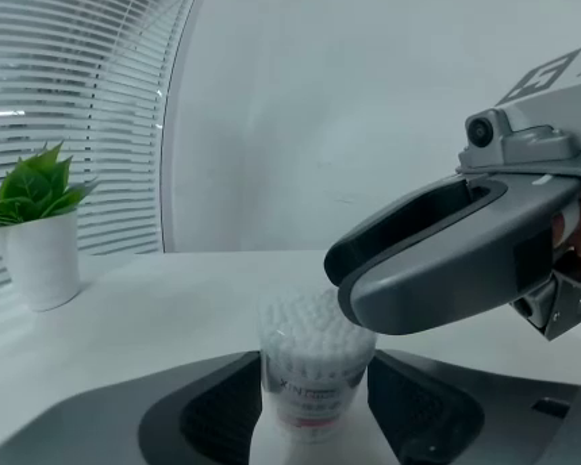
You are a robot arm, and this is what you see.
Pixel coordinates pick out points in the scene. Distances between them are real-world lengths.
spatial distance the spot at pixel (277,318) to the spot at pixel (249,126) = 73 cm
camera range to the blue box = Not in this picture
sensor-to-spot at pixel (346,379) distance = 8 cm
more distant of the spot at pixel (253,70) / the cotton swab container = The spot at pixel (253,70)
